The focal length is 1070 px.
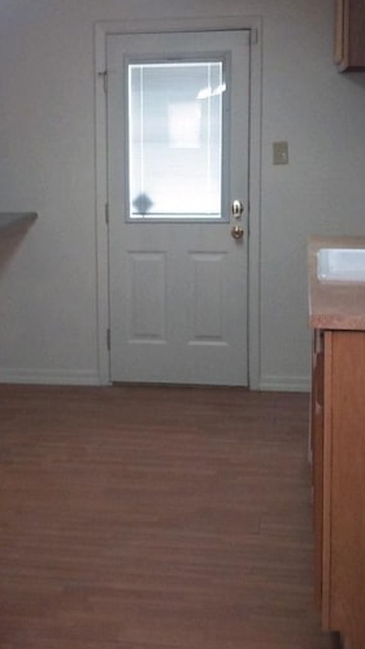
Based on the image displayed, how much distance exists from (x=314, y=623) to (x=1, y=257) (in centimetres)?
330

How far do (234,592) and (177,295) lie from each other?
2641mm

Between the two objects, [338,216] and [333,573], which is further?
[338,216]

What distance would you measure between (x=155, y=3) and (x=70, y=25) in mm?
471

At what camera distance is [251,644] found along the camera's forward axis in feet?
10.0

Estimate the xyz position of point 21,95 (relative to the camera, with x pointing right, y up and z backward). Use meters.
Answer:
(-0.88, 1.25, -5.74)

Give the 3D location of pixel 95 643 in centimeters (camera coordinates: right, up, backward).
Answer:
(-25, -89, -303)

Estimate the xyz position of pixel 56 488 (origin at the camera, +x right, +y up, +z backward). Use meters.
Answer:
(-0.50, -0.66, -4.28)

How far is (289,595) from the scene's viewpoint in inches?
132

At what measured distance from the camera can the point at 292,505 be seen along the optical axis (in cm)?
411

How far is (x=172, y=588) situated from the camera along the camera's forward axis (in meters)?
3.39

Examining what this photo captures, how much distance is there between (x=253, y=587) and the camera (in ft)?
11.2

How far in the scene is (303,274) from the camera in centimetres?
567

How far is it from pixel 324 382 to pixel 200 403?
273 centimetres

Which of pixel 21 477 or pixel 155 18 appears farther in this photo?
pixel 155 18

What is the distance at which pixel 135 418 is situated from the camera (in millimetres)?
5301

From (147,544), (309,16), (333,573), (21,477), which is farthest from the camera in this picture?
(309,16)

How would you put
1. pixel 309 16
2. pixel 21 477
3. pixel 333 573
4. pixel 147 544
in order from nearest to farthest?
pixel 333 573, pixel 147 544, pixel 21 477, pixel 309 16

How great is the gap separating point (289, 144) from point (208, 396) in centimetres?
138

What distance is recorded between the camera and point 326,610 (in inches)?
115

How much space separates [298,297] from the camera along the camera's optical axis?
569 cm

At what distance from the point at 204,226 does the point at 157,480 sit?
1.79 metres
